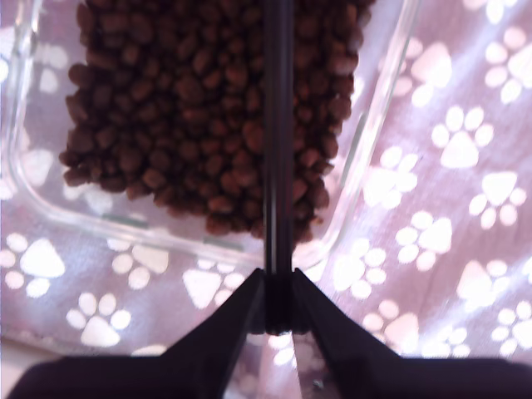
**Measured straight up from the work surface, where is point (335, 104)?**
~4.9 cm

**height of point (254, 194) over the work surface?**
~4.7 cm

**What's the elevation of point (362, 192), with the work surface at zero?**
~0.0 cm

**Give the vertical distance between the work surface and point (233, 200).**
~4.6 cm

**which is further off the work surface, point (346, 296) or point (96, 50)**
point (96, 50)

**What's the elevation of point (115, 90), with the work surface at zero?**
~3.5 cm

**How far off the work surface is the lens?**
~18.8 cm

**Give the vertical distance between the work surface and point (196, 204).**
~4.4 cm

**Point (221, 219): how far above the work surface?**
~4.9 cm

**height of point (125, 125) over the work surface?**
~3.3 cm

